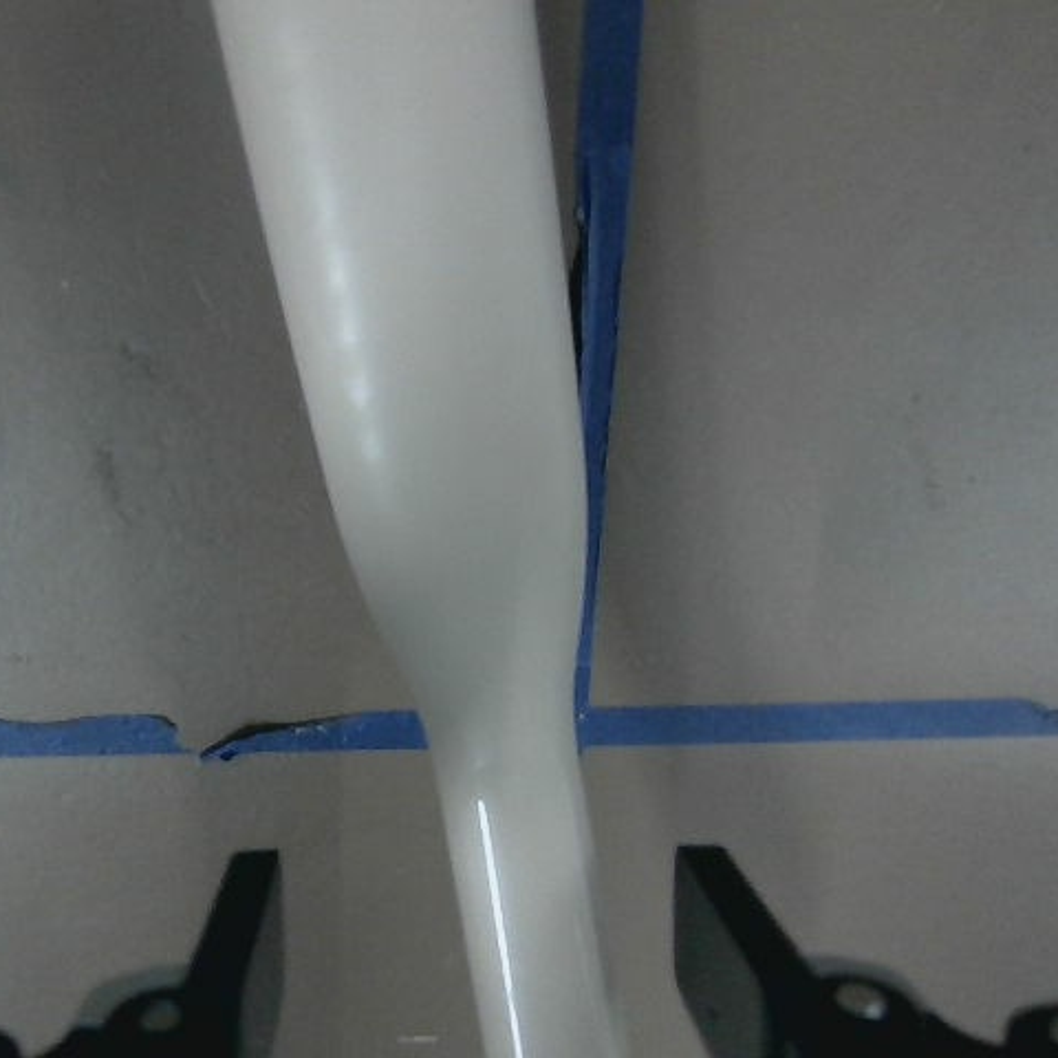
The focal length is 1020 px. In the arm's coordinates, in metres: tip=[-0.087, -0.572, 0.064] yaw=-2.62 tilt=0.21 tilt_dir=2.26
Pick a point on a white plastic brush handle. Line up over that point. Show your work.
White plastic brush handle: pixel (393, 122)
Spot straight below the gripper: (476, 889)
Error right in the picture ≈ -0.012 m
Error up in the picture ≈ 0.115 m
Picture right, in the arm's axes = (cos(yaw), sin(yaw)) = (cos(-2.62), sin(-2.62)) = (-0.867, -0.498)
Picture up, in the arm's axes = (-sin(yaw), cos(yaw)) = (0.498, -0.867)
Move = error right · picture right + error up · picture up = -0.012 · (-0.867, -0.498) + 0.115 · (0.498, -0.867) = (0.068, -0.094) m
New position = tip + move = (-0.087, -0.572) + (0.068, -0.094) = (-0.019, -0.666) m
Distance to move = √(0.068² + (-0.094)²) = 0.116 m
Lined up before the move (within 0.02 m)? 0.116 ≥ 0.02, so no
